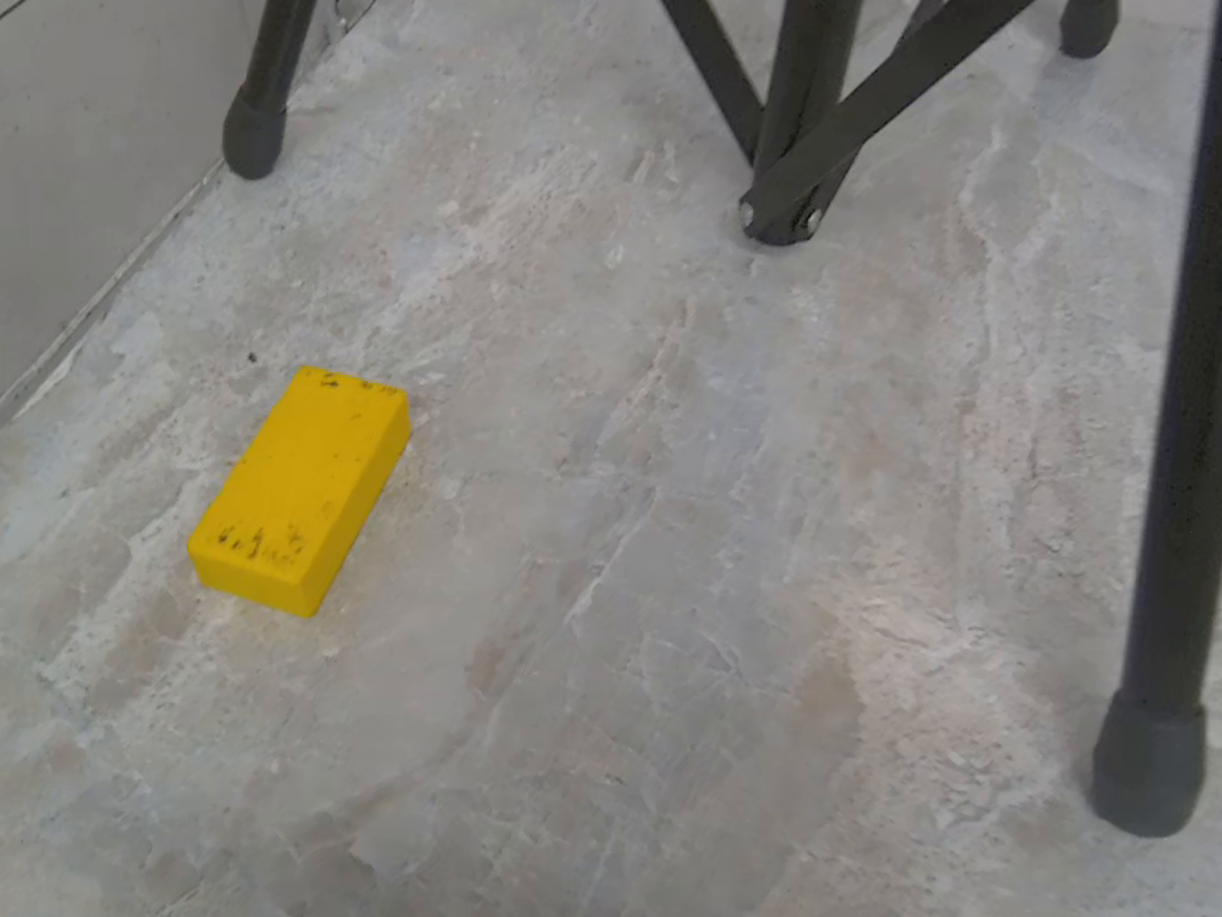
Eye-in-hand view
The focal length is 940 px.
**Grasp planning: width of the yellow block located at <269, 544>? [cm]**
Somewhere near 3.4 cm.

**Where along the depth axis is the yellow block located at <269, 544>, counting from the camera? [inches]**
Maybe 8.5 in.

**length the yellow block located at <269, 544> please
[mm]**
Probably 60 mm.

